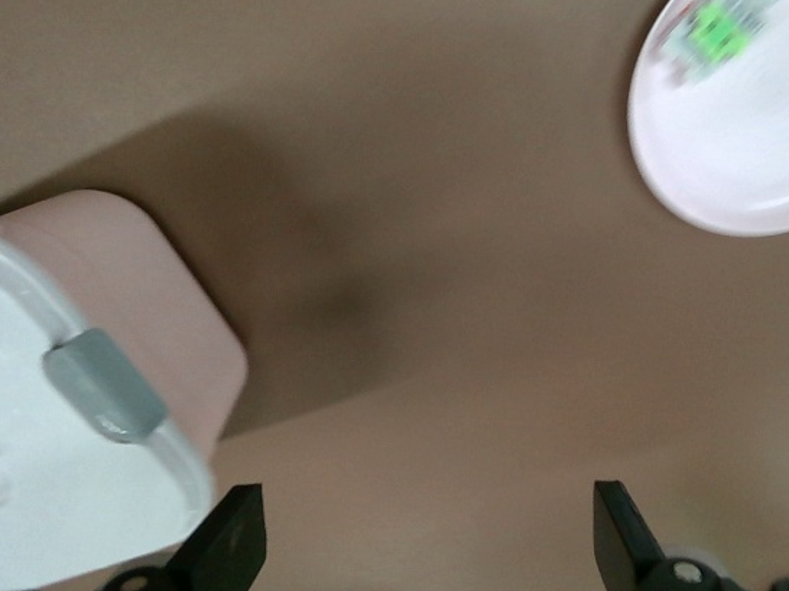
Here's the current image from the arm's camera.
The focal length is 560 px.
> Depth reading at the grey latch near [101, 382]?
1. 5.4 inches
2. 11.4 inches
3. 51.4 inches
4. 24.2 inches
2.
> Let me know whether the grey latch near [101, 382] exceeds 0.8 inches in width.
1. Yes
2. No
1.
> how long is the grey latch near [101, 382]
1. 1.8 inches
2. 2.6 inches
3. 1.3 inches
2.
